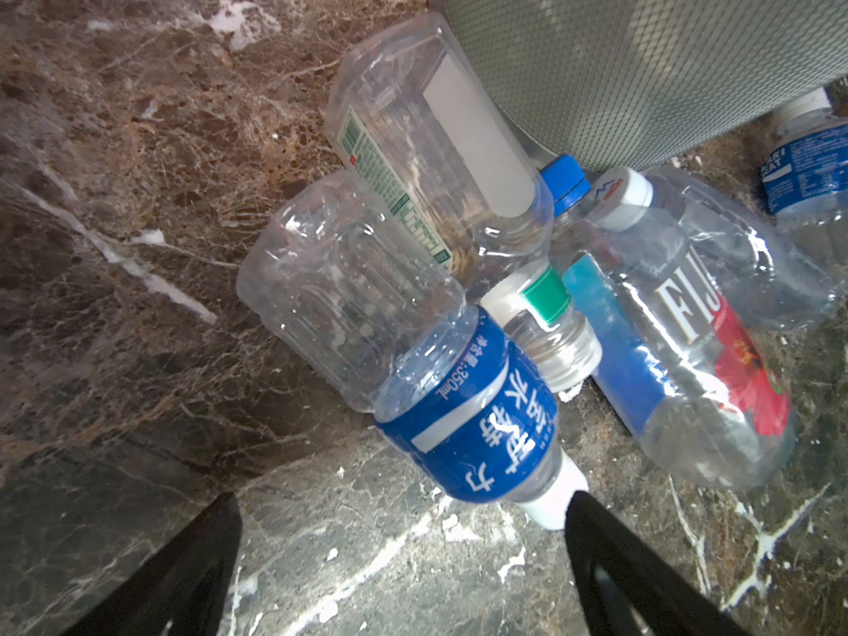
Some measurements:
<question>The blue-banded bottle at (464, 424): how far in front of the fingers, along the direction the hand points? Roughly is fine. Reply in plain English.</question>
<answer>Still 3 cm.</answer>
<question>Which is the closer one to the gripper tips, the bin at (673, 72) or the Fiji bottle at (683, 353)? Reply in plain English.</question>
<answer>The Fiji bottle is nearer.</answer>
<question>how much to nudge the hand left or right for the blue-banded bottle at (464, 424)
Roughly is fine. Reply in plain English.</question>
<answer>Probably 2 cm right.</answer>
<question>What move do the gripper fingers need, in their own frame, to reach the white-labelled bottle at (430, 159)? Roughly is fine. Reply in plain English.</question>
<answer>To get to the white-labelled bottle at (430, 159): 1 cm right, 7 cm up and 9 cm forward.</answer>
